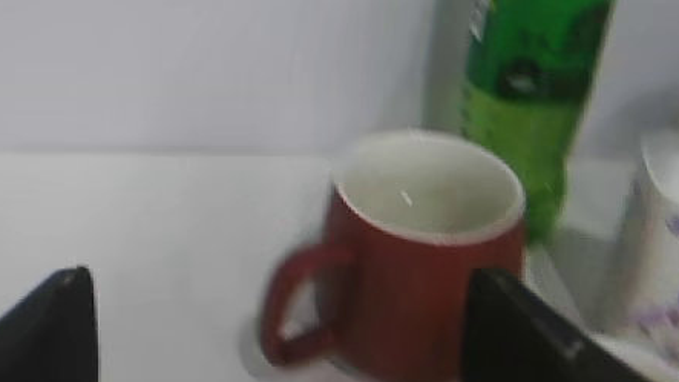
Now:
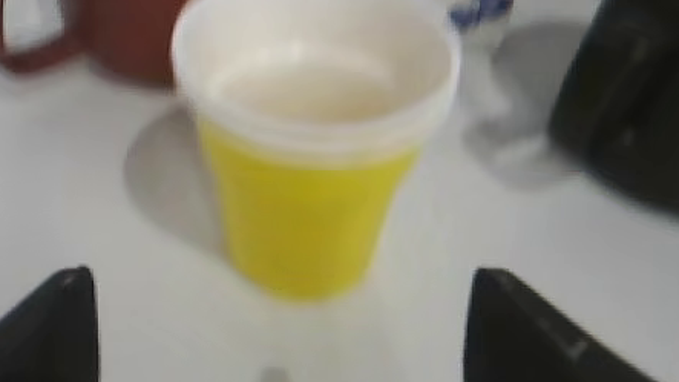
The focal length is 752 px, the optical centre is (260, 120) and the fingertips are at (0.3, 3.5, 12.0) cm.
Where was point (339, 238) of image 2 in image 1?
out of view
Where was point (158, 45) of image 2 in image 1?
[411, 359]
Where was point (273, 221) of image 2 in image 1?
out of view
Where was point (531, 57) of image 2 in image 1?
out of view
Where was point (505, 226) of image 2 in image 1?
out of view
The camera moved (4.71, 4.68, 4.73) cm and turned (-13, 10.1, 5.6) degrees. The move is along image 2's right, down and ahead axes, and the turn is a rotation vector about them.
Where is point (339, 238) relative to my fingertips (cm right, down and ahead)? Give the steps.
Match in image 1: out of view, so can't triangulate
Depth by eye: about 20.5 cm
Right of the camera = (x - centre x) * depth / focal length = (339 - 260) * 20.5 / 752 = 2.2 cm
Down from the camera = (y - centre y) * depth / focal length = (238 - 120) * 20.5 / 752 = 3.2 cm
Offset = (right, down, depth) - fingertips = (2.2, 3.2, 20.5) - (0.3, 3.5, 12.0) = (1.9, -0.3, 8.5) cm
Is that point where the fingertips would close? no
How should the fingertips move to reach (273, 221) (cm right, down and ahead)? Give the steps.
Match in image 1: out of view, so can't triangulate
Depth by eye: about 19.8 cm
Right of the camera = (x - centre x) * depth / focal length = (273 - 260) * 19.8 / 752 = 0.3 cm
Down from the camera = (y - centre y) * depth / focal length = (221 - 120) * 19.8 / 752 = 2.7 cm
Offset = (right, down, depth) - fingertips = (0.3, 2.7, 19.8) - (0.3, 3.5, 12.0) = (0.0, -0.8, 7.8) cm
Is that point where the fingertips would close? no
